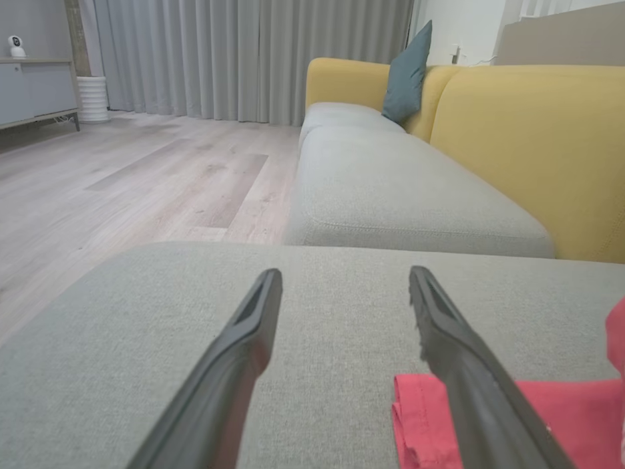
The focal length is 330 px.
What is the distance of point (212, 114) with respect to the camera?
11.866 ft

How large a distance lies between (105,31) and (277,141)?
2.112 m

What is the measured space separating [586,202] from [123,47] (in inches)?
159.09

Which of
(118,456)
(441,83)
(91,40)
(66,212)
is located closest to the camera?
(118,456)

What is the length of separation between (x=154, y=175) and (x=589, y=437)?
1978 mm

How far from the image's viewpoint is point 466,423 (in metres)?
0.063

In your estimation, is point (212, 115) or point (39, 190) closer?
point (39, 190)

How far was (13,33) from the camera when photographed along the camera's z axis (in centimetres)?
233.7

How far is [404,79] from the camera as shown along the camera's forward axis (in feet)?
5.778

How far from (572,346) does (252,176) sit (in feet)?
5.881

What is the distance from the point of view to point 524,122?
0.837 metres

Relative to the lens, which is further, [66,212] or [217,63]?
[217,63]

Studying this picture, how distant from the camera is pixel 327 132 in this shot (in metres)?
1.344

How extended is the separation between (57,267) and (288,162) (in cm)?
153.1

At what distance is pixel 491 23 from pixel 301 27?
84.70 inches

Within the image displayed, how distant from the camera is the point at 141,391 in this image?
0.237m

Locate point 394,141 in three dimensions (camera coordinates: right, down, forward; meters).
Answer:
(0.320, -0.364, 1.264)

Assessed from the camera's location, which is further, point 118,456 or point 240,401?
point 118,456

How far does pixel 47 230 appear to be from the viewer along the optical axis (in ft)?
3.974

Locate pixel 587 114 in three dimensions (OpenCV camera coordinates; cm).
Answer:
(57.6, -25.4, 62.7)

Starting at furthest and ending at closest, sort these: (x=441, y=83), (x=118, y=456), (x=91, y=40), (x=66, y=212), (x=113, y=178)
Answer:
(x=91, y=40) → (x=113, y=178) → (x=441, y=83) → (x=66, y=212) → (x=118, y=456)

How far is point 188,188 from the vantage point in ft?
5.495

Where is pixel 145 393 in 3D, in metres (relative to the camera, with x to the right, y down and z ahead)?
(-0.119, 0.114, 0.236)
